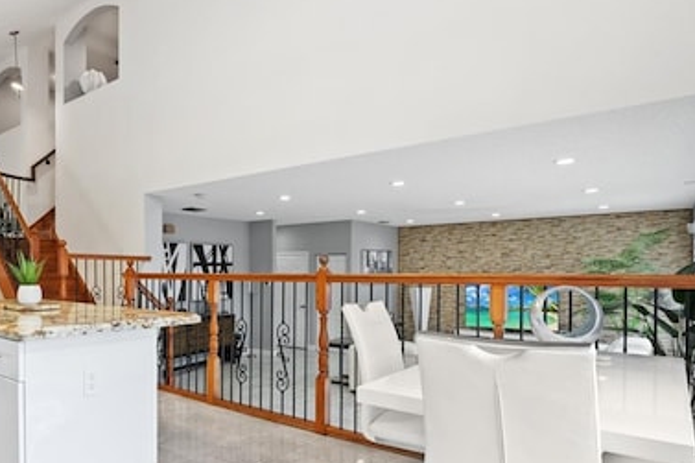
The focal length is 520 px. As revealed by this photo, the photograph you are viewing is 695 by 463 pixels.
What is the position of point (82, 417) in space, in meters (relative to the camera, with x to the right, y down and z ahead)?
(-1.10, 0.77, 1.95)

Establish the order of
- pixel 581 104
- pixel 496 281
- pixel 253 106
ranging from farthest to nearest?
pixel 253 106 → pixel 581 104 → pixel 496 281

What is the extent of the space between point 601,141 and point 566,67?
2.94 feet

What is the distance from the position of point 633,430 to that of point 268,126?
4.03m

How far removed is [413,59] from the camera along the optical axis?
4.18 metres

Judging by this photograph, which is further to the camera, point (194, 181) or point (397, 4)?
point (194, 181)

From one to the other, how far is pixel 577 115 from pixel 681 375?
6.22 ft

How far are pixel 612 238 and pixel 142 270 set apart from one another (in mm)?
7527

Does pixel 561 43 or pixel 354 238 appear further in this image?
pixel 354 238

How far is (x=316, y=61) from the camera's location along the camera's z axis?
4664 millimetres

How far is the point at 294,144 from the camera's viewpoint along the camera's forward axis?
4.77 meters

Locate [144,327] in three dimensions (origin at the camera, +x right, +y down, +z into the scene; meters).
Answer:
(-0.90, 0.42, 2.17)

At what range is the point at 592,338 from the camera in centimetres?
247

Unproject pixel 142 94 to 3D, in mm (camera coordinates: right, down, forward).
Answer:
(-2401, -1580, 5964)

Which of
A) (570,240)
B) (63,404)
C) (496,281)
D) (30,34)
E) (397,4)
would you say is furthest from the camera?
(570,240)

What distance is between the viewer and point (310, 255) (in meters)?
11.4

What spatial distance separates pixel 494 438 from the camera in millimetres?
1457

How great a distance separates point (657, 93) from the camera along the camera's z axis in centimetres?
342

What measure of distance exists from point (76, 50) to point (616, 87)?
6778 millimetres

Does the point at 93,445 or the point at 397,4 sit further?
the point at 397,4

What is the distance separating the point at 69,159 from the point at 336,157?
4408 mm

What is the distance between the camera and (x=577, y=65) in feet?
11.9

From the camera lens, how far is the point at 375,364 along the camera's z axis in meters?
2.46
